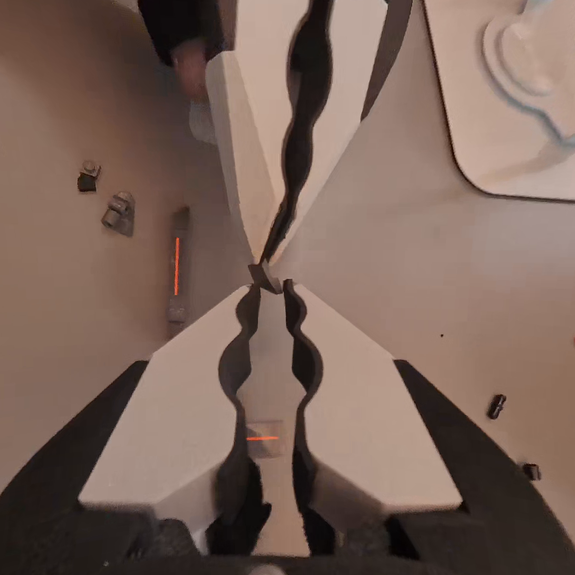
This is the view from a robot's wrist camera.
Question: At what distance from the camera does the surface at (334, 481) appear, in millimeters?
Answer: 65 millimeters

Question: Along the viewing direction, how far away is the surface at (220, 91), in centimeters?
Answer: 12.3 centimeters

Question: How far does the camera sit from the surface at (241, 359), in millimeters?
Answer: 102 millimeters

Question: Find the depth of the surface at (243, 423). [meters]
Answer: 0.075 meters

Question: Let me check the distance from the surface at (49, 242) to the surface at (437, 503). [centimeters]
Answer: 19.3 centimeters

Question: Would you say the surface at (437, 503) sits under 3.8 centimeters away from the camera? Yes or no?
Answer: No

